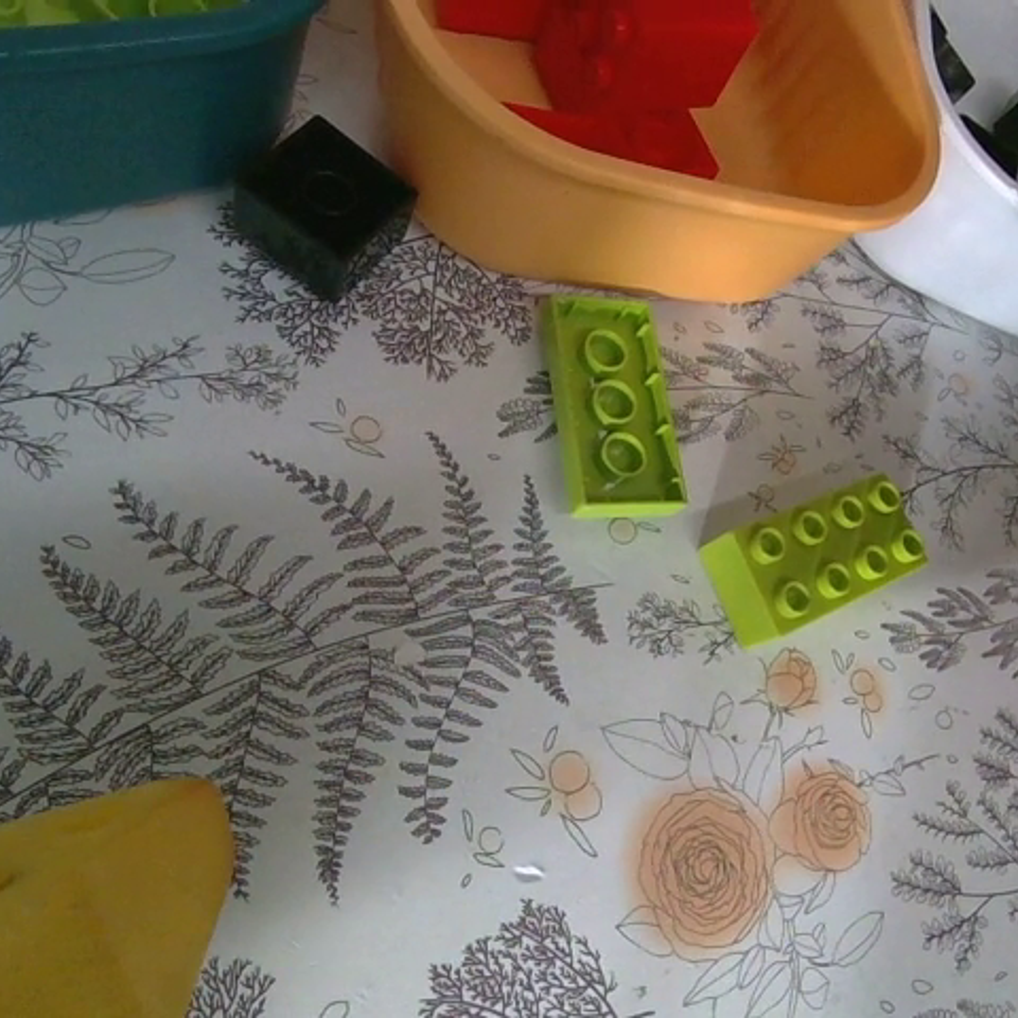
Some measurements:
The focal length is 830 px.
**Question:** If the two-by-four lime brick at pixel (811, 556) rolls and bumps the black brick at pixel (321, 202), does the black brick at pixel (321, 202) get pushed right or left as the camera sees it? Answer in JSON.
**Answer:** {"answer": "left"}

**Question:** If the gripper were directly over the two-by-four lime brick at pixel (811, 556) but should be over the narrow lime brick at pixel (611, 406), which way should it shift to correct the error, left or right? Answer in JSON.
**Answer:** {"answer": "left"}

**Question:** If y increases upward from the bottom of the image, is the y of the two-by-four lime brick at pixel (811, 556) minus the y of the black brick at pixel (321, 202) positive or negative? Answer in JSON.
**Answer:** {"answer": "negative"}

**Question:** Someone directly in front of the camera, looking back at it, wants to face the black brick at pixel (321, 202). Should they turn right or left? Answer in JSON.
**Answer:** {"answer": "right"}

